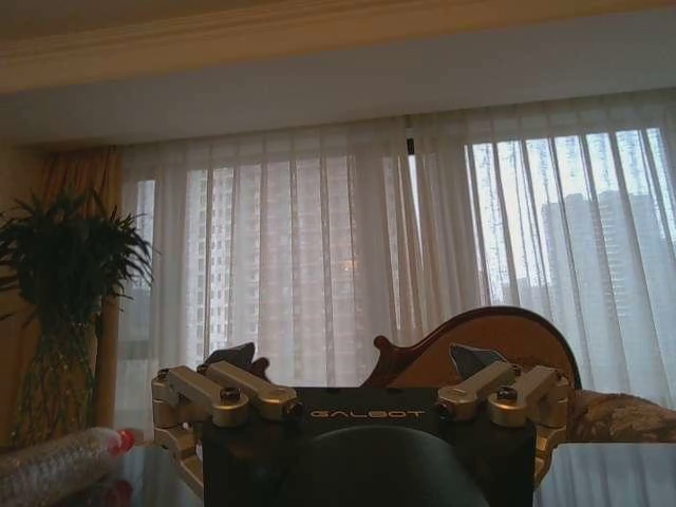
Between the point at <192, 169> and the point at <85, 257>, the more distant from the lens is the point at <192, 169>.
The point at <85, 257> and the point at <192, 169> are 1.1 meters apart.
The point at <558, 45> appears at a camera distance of 1.8 meters.
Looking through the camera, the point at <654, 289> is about 2.2 meters away.
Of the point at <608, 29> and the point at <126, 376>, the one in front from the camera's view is the point at <608, 29>.
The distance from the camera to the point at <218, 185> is 2.7 meters.
